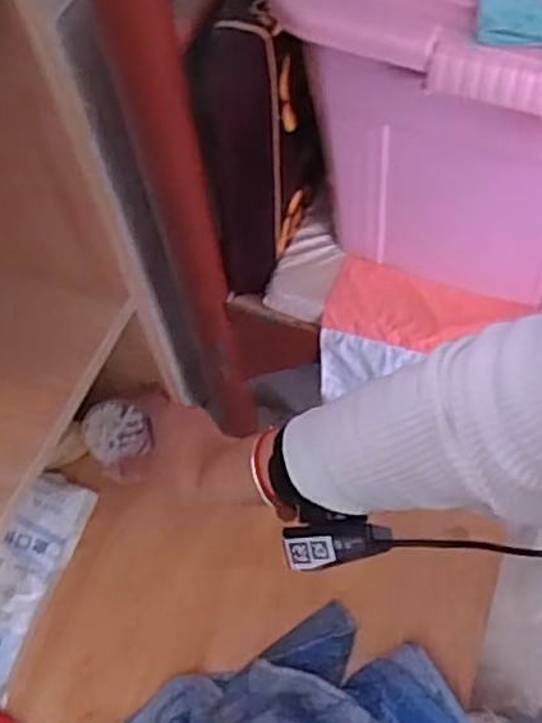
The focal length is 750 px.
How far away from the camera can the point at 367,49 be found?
73.5 centimetres

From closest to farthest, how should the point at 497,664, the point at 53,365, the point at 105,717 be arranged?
the point at 53,365 → the point at 105,717 → the point at 497,664

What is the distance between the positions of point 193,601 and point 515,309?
24.17 inches

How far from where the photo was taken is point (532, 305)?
3.364ft

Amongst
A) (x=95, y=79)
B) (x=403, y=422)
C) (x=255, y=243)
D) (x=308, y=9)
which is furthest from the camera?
(x=255, y=243)

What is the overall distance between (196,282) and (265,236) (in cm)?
13.1

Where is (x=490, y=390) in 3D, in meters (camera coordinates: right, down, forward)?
(0.106, 0.014, 0.358)

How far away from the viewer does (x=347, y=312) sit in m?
1.046

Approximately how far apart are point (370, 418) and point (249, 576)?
291mm

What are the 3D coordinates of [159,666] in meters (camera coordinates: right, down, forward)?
(-0.094, 0.258, 0.634)

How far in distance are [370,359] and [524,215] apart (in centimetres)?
29.9

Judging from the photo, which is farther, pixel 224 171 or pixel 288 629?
pixel 224 171

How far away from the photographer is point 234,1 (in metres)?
0.896

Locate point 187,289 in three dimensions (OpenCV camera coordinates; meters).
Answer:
(-0.122, -0.106, 1.109)

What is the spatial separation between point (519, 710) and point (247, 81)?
42.23 inches

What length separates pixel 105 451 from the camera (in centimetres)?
63.8

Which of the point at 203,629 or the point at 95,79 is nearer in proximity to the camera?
the point at 203,629

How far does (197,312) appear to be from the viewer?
1.137m

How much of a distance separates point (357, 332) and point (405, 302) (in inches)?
3.50

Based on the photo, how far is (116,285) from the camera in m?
0.525

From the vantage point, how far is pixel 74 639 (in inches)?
25.30

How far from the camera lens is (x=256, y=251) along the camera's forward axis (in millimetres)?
1068

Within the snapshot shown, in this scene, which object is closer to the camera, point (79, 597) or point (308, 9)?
point (79, 597)
